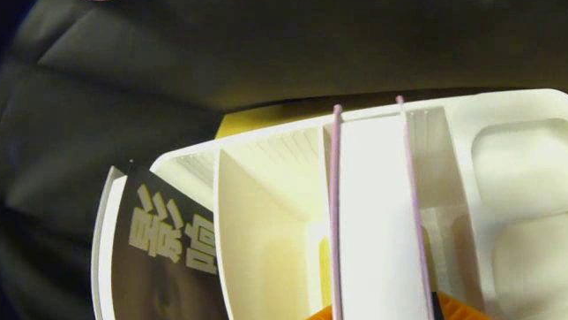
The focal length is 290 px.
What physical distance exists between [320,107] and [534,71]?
0.291 m

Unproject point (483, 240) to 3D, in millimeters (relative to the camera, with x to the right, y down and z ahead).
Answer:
(102, 49, 115)

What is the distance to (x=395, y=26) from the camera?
20.7cm

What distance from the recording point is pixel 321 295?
27.1cm

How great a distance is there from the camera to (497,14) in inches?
6.35

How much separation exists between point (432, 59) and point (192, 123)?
34.7 centimetres

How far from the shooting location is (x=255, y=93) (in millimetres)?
337

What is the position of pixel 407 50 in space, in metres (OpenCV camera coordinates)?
(0.108, -0.121, 0.232)

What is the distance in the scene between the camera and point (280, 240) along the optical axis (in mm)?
258

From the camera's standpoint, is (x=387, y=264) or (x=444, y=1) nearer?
(x=387, y=264)

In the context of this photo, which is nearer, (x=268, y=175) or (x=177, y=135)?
(x=268, y=175)

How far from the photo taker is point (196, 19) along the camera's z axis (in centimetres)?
22.2

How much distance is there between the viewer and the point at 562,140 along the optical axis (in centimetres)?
11.7

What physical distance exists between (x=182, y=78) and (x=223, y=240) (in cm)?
22.5

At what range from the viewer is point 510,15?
157mm

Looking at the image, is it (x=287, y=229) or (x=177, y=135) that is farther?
(x=177, y=135)

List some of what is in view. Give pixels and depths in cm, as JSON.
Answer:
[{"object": "dark-covered book", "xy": [171, 278], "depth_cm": 15.1}, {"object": "white bookshelf", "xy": [538, 171], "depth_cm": 11.8}]

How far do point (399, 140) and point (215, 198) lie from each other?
12.6 centimetres
